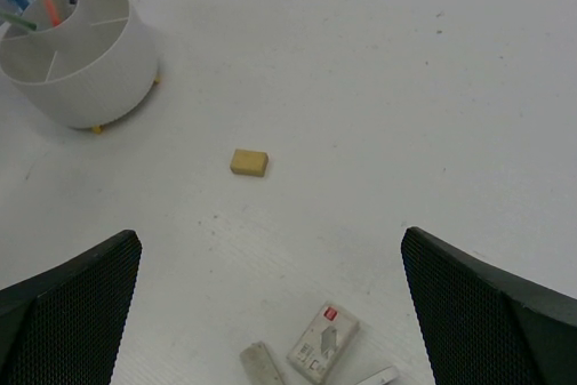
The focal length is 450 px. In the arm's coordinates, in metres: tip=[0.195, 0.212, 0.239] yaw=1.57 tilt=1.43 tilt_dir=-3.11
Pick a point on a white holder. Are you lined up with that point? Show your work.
White holder: pixel (86, 70)
Where the gripper would land if lowered vertically: (332, 351)
Offset right in the picture: about -0.206 m
Offset up in the picture: about 0.242 m
Picture right, in the arm's axes = (cos(yaw), sin(yaw)) = (cos(1.57), sin(1.57)) = (0.001, 1.000)
Picture up, in the arm's axes = (-sin(yaw), cos(yaw)) = (-1.000, 0.001)
Move = offset right * picture right + offset up * picture up = -0.206 * (0.001, 1.000) + 0.242 * (-1.000, 0.001) = (-0.242, -0.206) m
Target = tip + move = (0.195, 0.212) + (-0.242, -0.206) = (-0.047, 0.006) m
Distance to move = sqrt((-0.242)^2 + (-0.206)^2) = 0.318 m
Lined up (within 0.02 m)? 0.318 >= 0.02, so no
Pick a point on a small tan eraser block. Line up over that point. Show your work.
Small tan eraser block: pixel (250, 163)
Where the gripper would land if lowered vertically: (332, 351)
Offset right in the picture: about -0.066 m
Offset up in the picture: about 0.173 m
Picture right, in the arm's axes = (cos(yaw), sin(yaw)) = (cos(1.57), sin(1.57)) = (0.001, 1.000)
Picture up, in the arm's axes = (-sin(yaw), cos(yaw)) = (-1.000, 0.001)
Move = offset right * picture right + offset up * picture up = -0.066 * (0.001, 1.000) + 0.173 * (-1.000, 0.001) = (-0.173, -0.066) m
Target = tip + move = (0.195, 0.212) + (-0.173, -0.066) = (0.022, 0.146) m
Distance to move = sqrt((-0.173)^2 + (-0.066)^2) = 0.185 m
Already lined up (within 0.02 m)? 0.185 >= 0.02, so no
